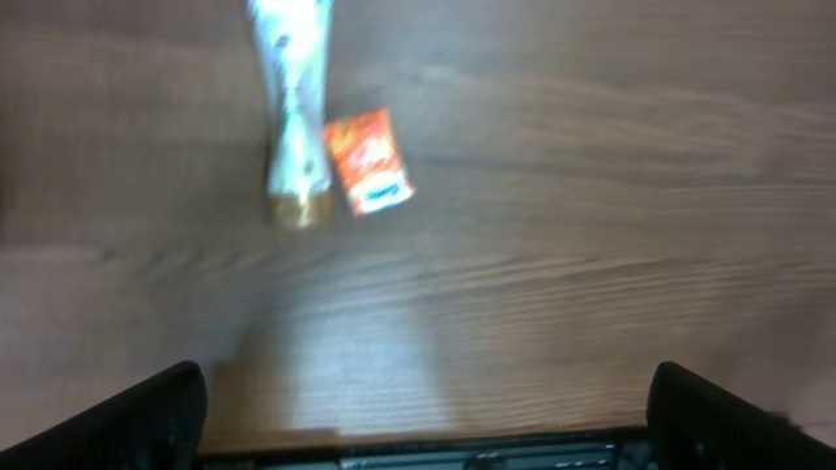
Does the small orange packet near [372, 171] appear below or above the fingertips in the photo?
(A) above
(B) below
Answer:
(A) above
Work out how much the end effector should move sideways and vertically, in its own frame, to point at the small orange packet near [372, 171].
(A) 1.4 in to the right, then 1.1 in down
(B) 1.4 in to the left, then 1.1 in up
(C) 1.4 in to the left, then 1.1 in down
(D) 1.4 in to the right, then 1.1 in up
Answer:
(C) 1.4 in to the left, then 1.1 in down
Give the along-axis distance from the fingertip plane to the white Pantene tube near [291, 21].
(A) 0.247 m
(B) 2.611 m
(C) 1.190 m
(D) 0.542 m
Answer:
(A) 0.247 m
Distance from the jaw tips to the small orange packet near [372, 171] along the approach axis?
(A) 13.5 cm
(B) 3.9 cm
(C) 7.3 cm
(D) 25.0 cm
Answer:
(D) 25.0 cm
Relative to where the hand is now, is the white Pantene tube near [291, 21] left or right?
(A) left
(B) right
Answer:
(A) left
